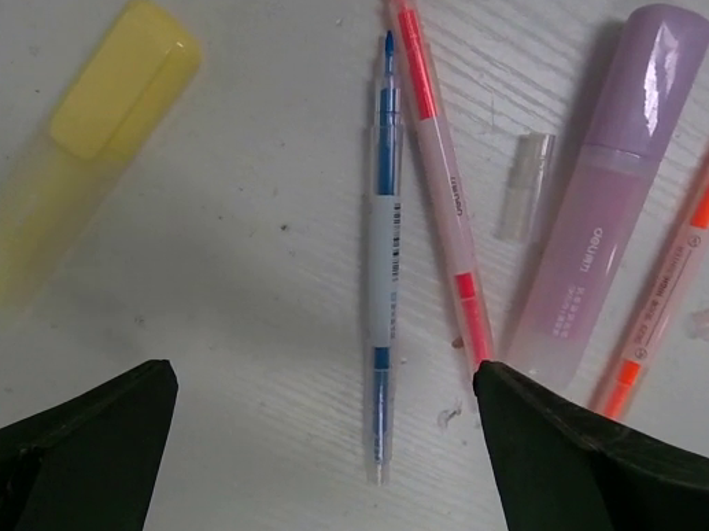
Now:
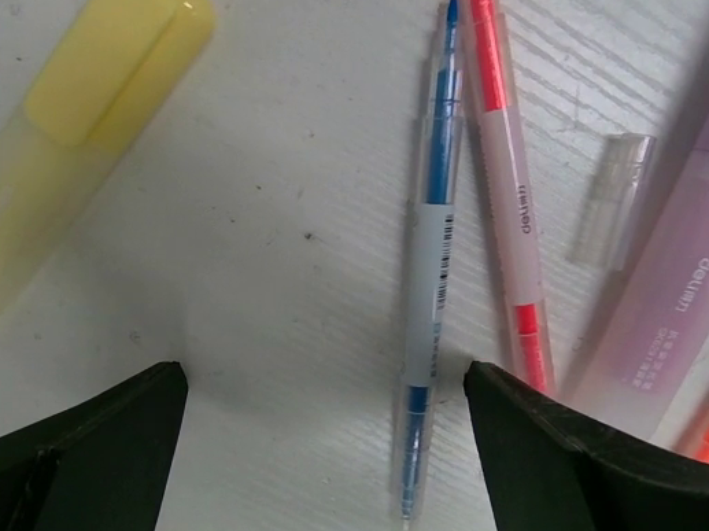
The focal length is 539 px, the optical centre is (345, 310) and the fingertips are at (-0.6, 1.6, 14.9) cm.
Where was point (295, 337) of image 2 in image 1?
[276, 312]
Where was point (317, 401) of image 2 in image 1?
[296, 365]
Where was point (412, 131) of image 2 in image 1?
[363, 137]
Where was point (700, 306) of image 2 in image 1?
[599, 267]
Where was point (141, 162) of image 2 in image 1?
[142, 171]
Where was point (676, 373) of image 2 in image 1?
[587, 323]
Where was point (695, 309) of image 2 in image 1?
[596, 269]
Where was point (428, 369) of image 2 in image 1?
[388, 333]
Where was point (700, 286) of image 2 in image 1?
[596, 250]
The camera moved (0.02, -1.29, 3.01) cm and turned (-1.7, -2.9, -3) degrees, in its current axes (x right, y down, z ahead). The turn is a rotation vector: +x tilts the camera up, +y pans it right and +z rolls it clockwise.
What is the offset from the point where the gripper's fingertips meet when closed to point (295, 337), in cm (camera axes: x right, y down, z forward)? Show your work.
In image 1: (276, 312)
Lens distortion: small
Without the rotation = (276, 312) rotated by (1.7, 2.9, 3) degrees = (304, 293)
Shift in y = 293 - 337 = -44 px
Pixels from centre = 293 - 310 = -17 px
Depth = (focal length * move down - pixels from centre * move ahead) / shift = (539 * (-1.29) - (-17) * 3.01) / (-44) = (-695.31 - (-51.17)) / (-44) = -644.14 / (-44) = 14.6 cm
Right of the camera = (x - centre x) * depth / focal length = (295 - 345) * 14.6 / 539 = -1.4 cm
Down from the camera = (y - centre y) * depth / focal length = (337 - 310) * 14.6 / 539 = 0.7 cm
From the fingertips = (right, down, depth) - fingertips = (-1.4, 0.7, 14.6) - (-0.6, 1.6, 14.9) = (-0.8, -0.9, -0.3) cm
If I closed now, would that point be between the fingertips? yes
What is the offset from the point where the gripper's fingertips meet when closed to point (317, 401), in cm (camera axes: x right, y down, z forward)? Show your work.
In image 1: (296, 365)
Lens distortion: small
Without the rotation = (296, 365) rotated by (1.7, 2.9, 3) degrees = (321, 347)
Shift in y = 347 - 401 = -54 px
Pixels from centre = 347 - 310 = 37 px
Depth = (focal length * move down - pixels from centre * move ahead) / shift = (539 * (-1.29) - 37 * 3.01) / (-54) = (-695.31 - 111.37) / (-54) = -806.68 / (-54) = 14.9 cm
Right of the camera = (x - centre x) * depth / focal length = (317 - 345) * 14.9 / 539 = -0.8 cm
Down from the camera = (y - centre y) * depth / focal length = (401 - 310) * 14.9 / 539 = 2.5 cm
From the fingertips = (right, down, depth) - fingertips = (-0.8, 2.5, 14.9) - (-0.6, 1.6, 14.9) = (-0.2, 0.9, 0.0) cm
If I closed now, would that point be between the fingertips? yes
